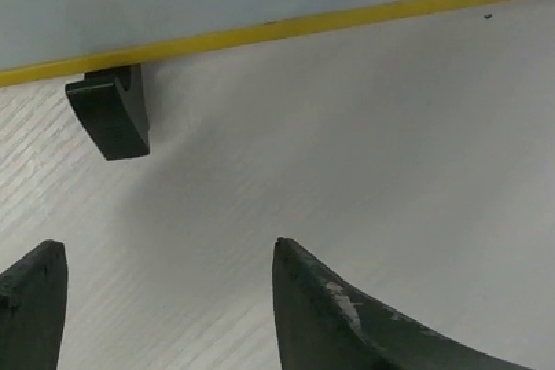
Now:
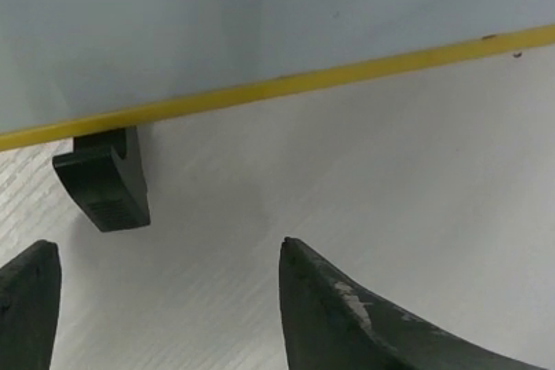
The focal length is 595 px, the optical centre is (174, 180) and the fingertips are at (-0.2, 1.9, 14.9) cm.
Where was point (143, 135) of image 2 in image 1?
[146, 71]
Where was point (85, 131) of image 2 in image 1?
[96, 67]
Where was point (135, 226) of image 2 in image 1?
[136, 155]
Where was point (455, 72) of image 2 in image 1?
[426, 27]
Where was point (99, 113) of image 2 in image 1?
[108, 50]
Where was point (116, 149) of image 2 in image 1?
[120, 80]
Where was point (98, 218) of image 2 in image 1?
[103, 143]
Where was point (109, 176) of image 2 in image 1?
[114, 105]
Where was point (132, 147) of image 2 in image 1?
[135, 81]
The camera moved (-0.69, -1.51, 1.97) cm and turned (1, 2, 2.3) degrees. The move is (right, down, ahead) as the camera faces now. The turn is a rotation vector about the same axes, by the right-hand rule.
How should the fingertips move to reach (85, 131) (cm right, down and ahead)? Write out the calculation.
Same point in image 1: (96, 67)
Lens distortion: small
With the camera's turn undone = (96, 67) rotated by (-1, -2, -2.3) degrees = (71, 81)
Shift in y = 81 - 131 = -50 px
Pixels from centre = 81 - 180 = -99 px
Depth = (focal length × move down - pixels from centre × move ahead) / shift = (595 × (-1.51) - (-99) × 1.97) / (-50) = (-898.45 - (-195.03)) / (-50) = -703.42 / (-50) = 14.1 cm
Right of the camera = (x - centre x) × depth / focal length = (85 - 174) × 14.1 / 595 = -2.1 cm
Down from the camera = (y - centre y) × depth / focal length = (131 - 180) × 14.1 / 595 = -1.2 cm
From the fingertips = (right, down, depth) - fingertips = (-2.1, -1.2, 14.1) - (-0.2, 1.9, 14.9) = (-1.9, -3.1, -0.8) cm
Between the fingers? no
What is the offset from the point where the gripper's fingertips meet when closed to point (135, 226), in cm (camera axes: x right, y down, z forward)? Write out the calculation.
Same point in image 1: (136, 155)
Lens distortion: small
With the camera's turn undone = (136, 155) rotated by (-1, -2, -2.3) degrees = (114, 167)
Shift in y = 167 - 226 = -59 px
Pixels from centre = 167 - 180 = -13 px
Depth = (focal length × move down - pixels from centre × move ahead) / shift = (595 × (-1.51) - (-13) × 1.97) / (-59) = (-898.45 - (-25.61)) / (-59) = -872.84 / (-59) = 14.8 cm
Right of the camera = (x - centre x) × depth / focal length = (135 - 174) × 14.8 / 595 = -1.0 cm
Down from the camera = (y - centre y) × depth / focal length = (226 - 180) × 14.8 / 595 = 1.1 cm
From the fingertips = (right, down, depth) - fingertips = (-1.0, 1.1, 14.8) - (-0.2, 1.9, 14.9) = (-0.8, -0.8, -0.1) cm
Between the fingers? yes
